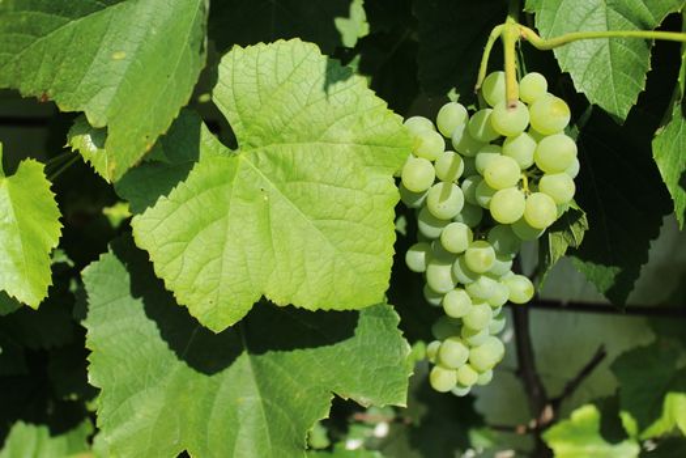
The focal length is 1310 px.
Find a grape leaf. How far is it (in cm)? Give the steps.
Position in the image: (284, 193)
Edges: (208, 326), (349, 72)
Size in the image = sqrt((349 - 208)^2 + (326 - 72)^2) = 291 px
Real size ≈ 12.7 cm
Distance from the camera = focal length * real size / size in the image = 1310 * 12.7 / 291 = 57.2 cm
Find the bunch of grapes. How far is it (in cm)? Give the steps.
Position in the image: (484, 216)
Edges: (444, 391), (502, 72)
Size in the image = sqrt((502 - 444)^2 + (391 - 72)^2) = 324 px
Real size ≈ 14.3 cm
Distance from the camera = focal length * real size / size in the image = 1310 * 14.3 / 324 = 57.8 cm
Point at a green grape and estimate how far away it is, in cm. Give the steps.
Position in the image: (554, 153)
Edges: (536, 164), (574, 143)
Size in the image = sqrt((574 - 536)^2 + (164 - 143)^2) = 43 px
Real size ≈ 1.8 cm
Distance from the camera = focal length * real size / size in the image = 1310 * 1.8 / 43 = 54.8 cm
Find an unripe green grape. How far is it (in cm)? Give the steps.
Position in the image: (549, 114)
Edges: (529, 113), (570, 117)
Size in the image = sqrt((570 - 529)^2 + (117 - 113)^2) = 41 px
Real size ≈ 1.7 cm
Distance from the camera = focal length * real size / size in the image = 1310 * 1.7 / 41 = 54.3 cm
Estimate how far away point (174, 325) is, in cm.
63.9
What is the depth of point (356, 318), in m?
0.645
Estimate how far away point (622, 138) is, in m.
0.652
